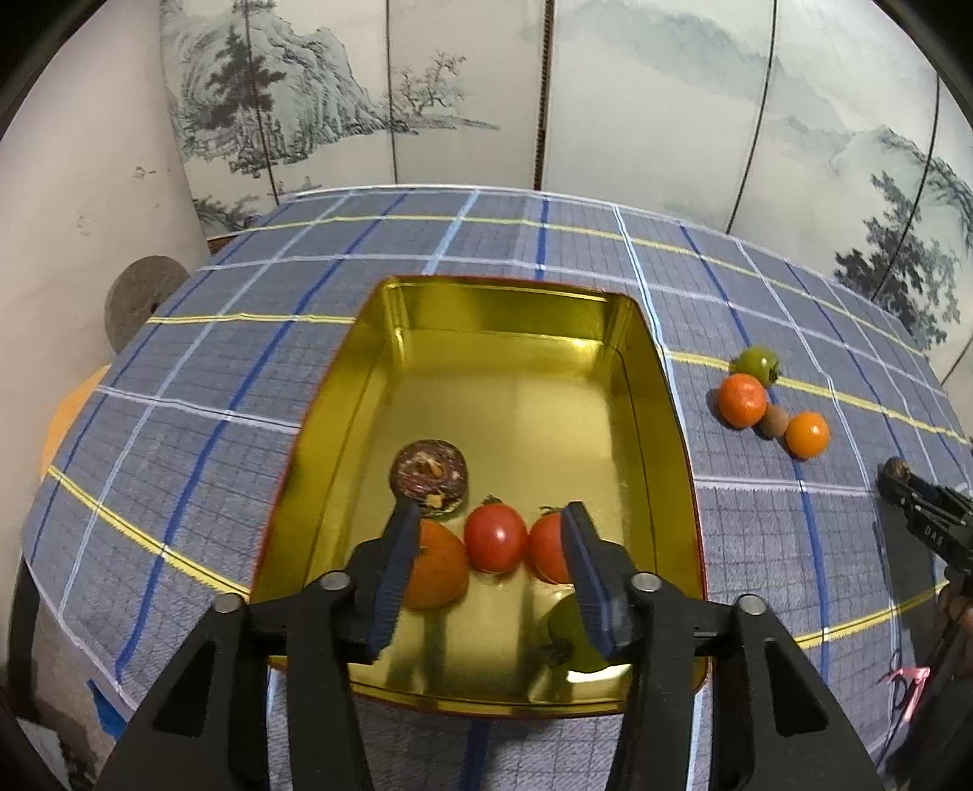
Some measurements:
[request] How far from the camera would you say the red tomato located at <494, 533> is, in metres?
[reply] 0.152 metres, roughly.
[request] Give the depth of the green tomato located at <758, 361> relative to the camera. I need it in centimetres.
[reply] Close to 23.0 centimetres.
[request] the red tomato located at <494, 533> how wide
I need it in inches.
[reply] 1.1 inches, roughly.
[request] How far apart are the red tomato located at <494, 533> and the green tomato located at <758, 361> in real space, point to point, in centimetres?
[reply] About 23.7 centimetres apart.
